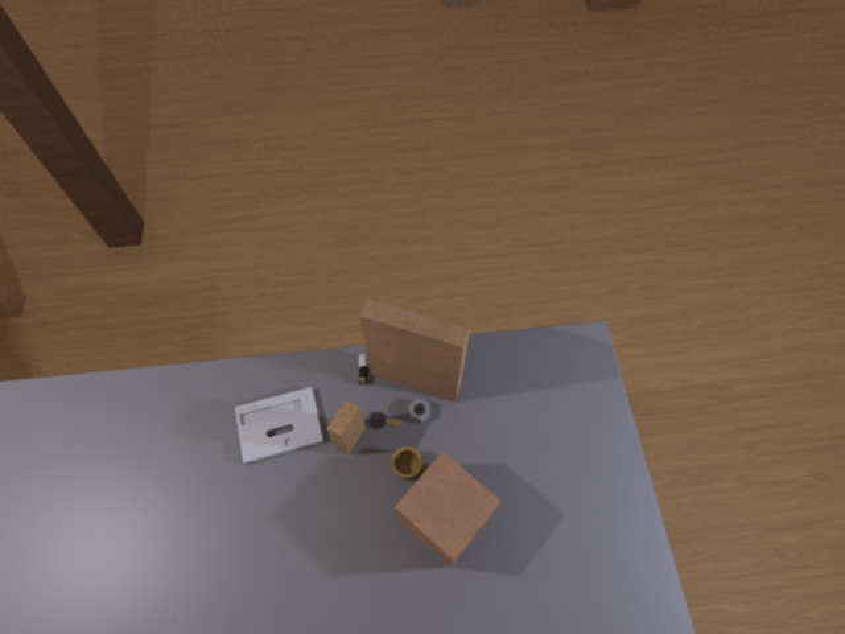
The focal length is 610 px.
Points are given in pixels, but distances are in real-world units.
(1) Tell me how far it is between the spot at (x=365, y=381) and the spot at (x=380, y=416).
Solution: about 63mm
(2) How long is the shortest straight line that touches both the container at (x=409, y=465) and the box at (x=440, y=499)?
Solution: about 15mm
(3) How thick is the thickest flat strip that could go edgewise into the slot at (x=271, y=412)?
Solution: about 19mm
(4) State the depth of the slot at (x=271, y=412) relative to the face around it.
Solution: about 6mm
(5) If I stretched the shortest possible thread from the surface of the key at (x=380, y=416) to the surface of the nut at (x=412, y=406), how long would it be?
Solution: about 14mm
